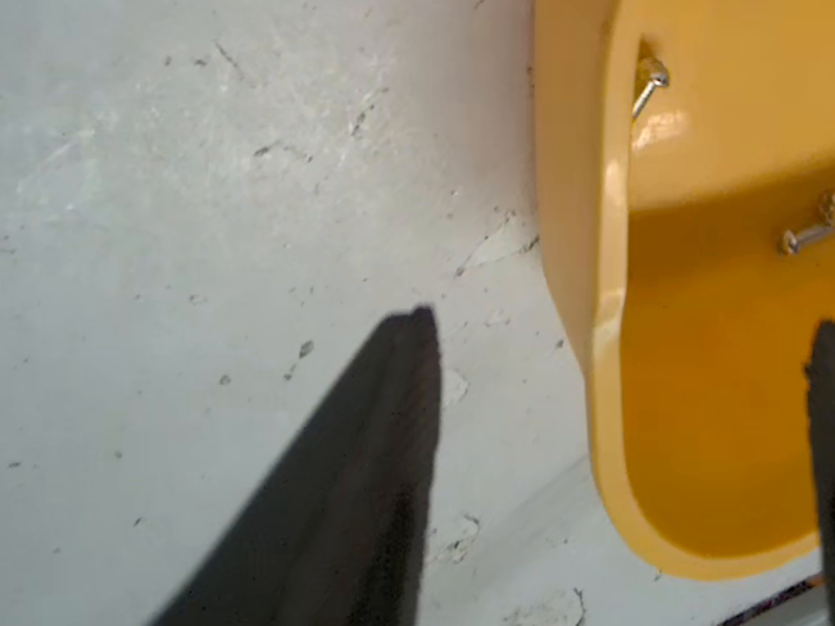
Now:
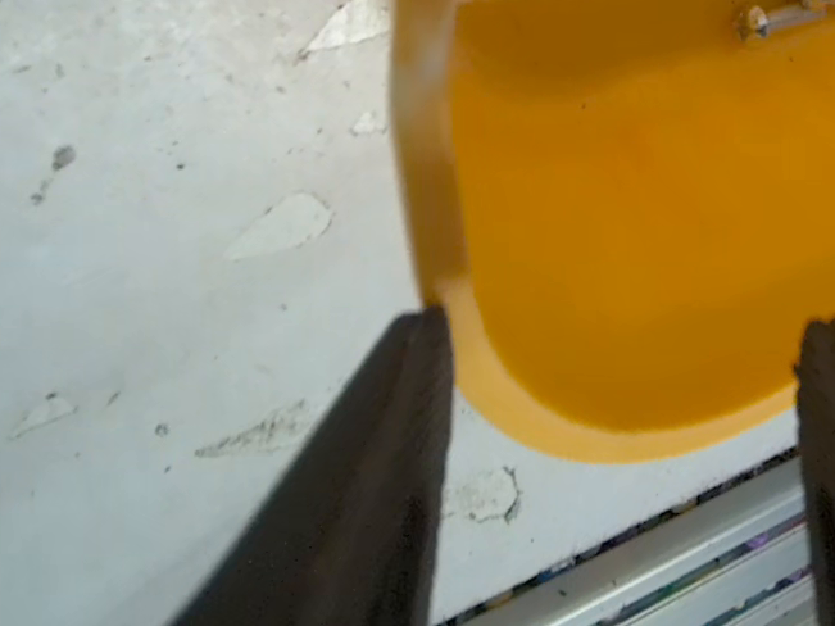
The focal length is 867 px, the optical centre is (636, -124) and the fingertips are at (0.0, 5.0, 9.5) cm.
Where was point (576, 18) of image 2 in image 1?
[656, 236]
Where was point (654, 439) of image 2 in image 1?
[731, 563]
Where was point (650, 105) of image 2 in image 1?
[714, 305]
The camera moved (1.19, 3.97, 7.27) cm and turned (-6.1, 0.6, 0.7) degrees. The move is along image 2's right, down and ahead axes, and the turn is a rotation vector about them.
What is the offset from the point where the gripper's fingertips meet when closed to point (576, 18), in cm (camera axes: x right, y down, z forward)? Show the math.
Match in image 1: (656, 236)
Lens distortion: small, but non-square pixels can throw off triangulation
Depth ≈ 16.7 cm
Right of the camera = (x − centre x) × depth ÷ focal length = (576 − 636) × 16.7 ÷ 867 = -1.2 cm
Down from the camera = (y − centre y) × depth ÷ focal length = (18 − (-124)) × 16.7 ÷ 867 = 2.7 cm
Offset = (right, down, depth) − fingertips = (-1.2, 2.7, 16.7) − (0.0, 5.0, 9.5) = (-1.2, -2.3, 7.2) cm
Would closing now pinch that exact spot? no
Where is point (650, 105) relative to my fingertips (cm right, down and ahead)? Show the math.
Match in image 1: (714, 305)
Lens distortion: small, but non-square pixels can throw off triangulation
Depth ≈ 17.5 cm
Right of the camera ≈ 0.3 cm
Down from the camera ≈ 4.3 cm
Offset = (right, down, depth) − fingertips = (0.3, 4.3, 17.5) − (0.0, 5.0, 9.5) = (0.3, -0.7, 8.0) cm
Would closing now pinch that exact spot? no
